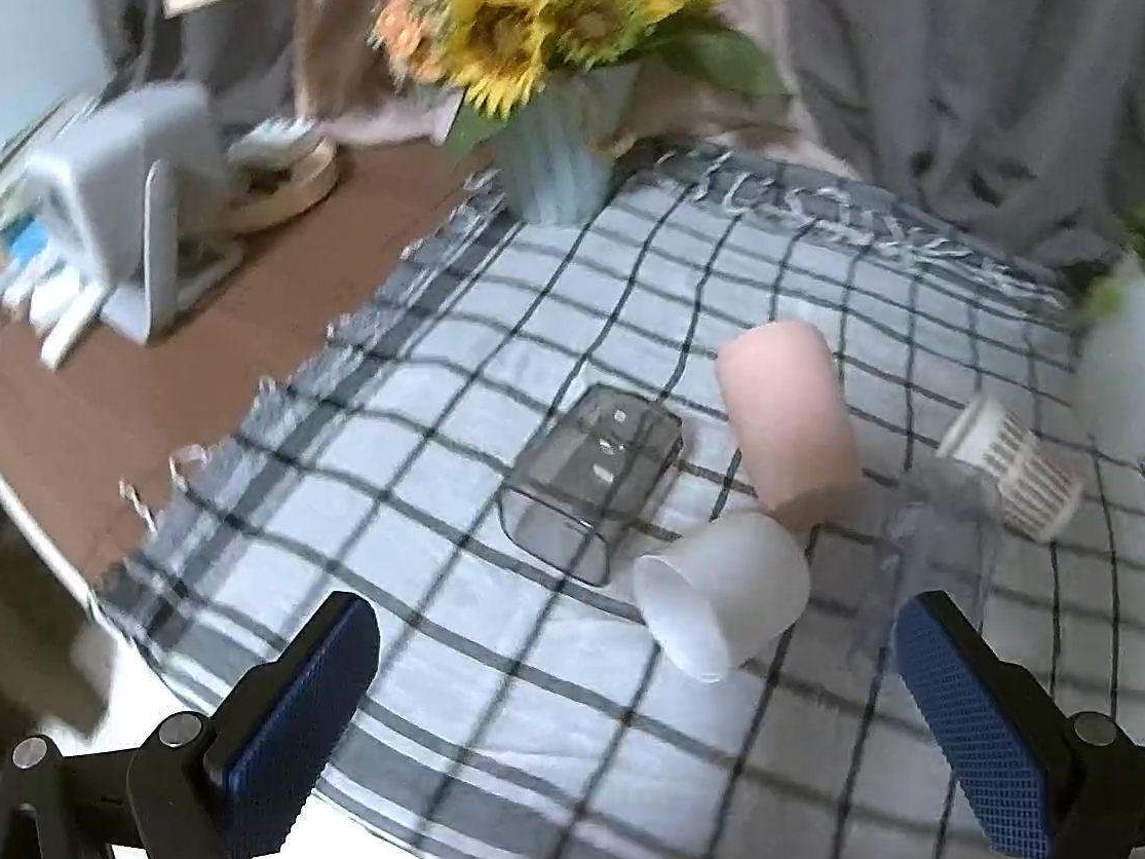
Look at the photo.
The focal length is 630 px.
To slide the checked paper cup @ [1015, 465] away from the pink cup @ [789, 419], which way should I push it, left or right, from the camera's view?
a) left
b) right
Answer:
b) right
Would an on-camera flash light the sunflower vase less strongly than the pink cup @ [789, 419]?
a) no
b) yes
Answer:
b) yes
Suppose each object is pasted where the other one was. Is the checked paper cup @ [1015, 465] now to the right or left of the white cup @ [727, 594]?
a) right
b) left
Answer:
b) left
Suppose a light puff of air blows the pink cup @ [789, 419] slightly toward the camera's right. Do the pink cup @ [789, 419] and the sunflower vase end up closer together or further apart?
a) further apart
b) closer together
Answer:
a) further apart
